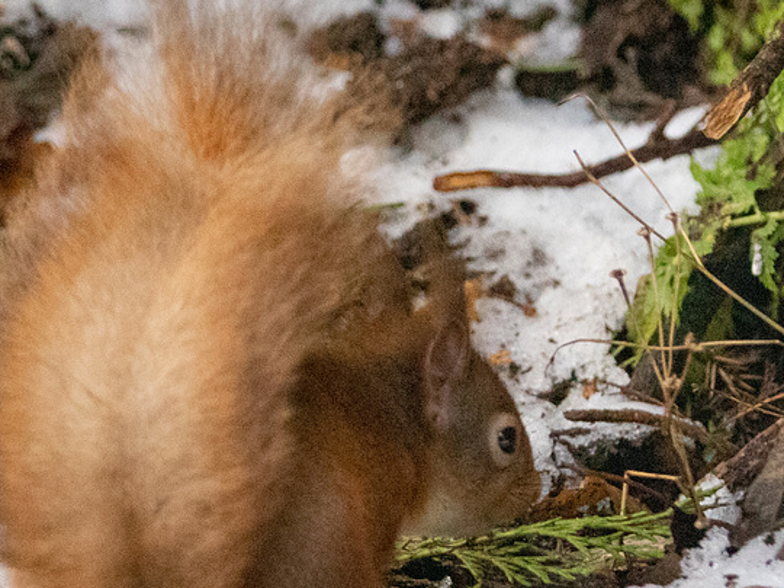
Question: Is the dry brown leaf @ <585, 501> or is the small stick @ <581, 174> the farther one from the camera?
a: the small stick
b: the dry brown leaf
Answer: a

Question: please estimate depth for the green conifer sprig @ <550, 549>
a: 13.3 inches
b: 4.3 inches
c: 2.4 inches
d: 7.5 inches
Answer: a

